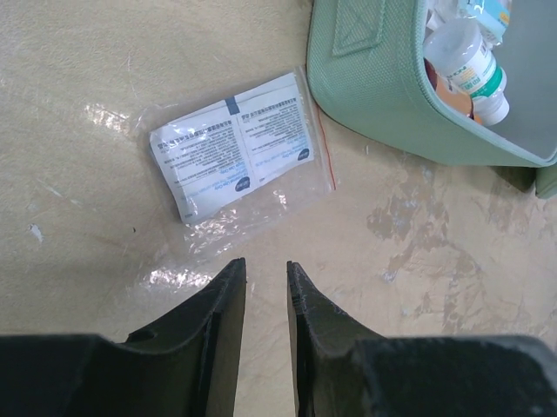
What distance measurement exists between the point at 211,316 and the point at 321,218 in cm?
16.7

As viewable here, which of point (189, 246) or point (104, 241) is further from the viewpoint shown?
point (189, 246)

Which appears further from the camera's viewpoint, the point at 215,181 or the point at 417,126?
the point at 417,126

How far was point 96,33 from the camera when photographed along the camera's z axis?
15.1 cm

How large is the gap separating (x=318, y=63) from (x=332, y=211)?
0.102 metres

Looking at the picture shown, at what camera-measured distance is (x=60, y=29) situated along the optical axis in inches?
5.65

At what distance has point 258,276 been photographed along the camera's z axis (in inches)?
8.59

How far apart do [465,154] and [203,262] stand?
0.205 meters

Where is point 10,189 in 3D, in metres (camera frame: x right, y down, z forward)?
(-0.114, -0.009, 0.140)

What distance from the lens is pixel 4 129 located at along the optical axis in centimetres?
13.7

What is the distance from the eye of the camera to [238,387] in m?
0.219

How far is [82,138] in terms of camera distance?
15.3 cm

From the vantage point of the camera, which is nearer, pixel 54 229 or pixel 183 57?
pixel 54 229

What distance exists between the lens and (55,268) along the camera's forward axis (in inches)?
6.00

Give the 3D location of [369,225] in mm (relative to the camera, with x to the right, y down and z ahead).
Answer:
(69, 12, 277)

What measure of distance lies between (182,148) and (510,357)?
161 millimetres

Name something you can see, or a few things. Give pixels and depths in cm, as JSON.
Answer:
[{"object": "open medicine kit", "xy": [374, 78], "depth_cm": 18.1}, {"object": "bench", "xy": [88, 52], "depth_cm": 15.0}, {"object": "bagged packet", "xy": [236, 143], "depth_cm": 18.7}]

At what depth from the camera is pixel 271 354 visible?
233 millimetres
